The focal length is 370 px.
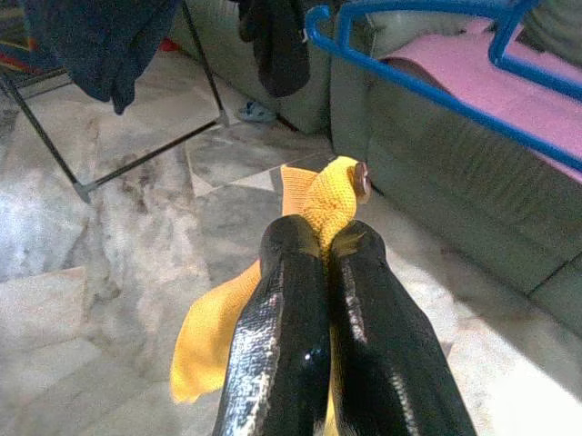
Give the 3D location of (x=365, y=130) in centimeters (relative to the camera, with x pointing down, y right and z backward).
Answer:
(-23.6, 19.1, -97.0)

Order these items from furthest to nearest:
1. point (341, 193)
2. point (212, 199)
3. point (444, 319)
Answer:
point (212, 199)
point (444, 319)
point (341, 193)

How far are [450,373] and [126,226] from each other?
1045 millimetres

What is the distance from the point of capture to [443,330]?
2.747 feet

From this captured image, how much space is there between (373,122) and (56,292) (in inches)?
34.11

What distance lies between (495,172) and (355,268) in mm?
760

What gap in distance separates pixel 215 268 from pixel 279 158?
456 mm

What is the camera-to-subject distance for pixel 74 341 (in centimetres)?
79.5

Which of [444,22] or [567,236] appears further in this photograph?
[444,22]

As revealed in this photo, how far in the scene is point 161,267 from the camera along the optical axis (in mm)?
916

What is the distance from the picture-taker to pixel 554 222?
2.221 feet

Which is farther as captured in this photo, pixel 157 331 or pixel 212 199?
pixel 212 199

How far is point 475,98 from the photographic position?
28.28 inches

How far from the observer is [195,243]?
3.173 ft

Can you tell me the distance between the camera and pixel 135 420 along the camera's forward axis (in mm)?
706

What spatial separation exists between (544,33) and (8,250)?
1499 mm

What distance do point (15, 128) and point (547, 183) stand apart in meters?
1.537

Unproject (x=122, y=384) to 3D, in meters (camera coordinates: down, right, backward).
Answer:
(0.338, -0.349, -0.745)

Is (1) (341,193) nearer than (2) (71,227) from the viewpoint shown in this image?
Yes

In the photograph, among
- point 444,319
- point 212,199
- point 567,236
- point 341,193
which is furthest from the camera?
point 212,199

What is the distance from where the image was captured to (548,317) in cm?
87.2

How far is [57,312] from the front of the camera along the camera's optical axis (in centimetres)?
83.2

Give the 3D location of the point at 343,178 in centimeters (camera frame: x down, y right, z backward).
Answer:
(-1.0, 1.3, -9.3)
